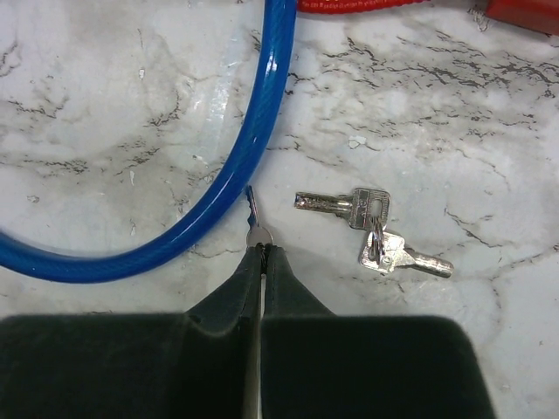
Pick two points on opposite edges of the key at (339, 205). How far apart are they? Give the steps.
Real size ≈ 4.1 cm
Opposite edges: (295, 201), (388, 211)
Size in pixels = √((388 - 295)² + (211 - 201)²) = 94 px
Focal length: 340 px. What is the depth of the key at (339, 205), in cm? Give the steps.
Depth = focal length × real size / size in pixels = 340 × 4.1 / 94 = 14.8 cm
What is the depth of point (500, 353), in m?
0.157
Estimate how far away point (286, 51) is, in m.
0.131
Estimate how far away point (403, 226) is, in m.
0.152
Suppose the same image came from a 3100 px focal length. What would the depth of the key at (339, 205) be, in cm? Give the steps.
Depth = focal length × real size / size in pixels = 3100 × 4.1 / 94 = 135.2 cm
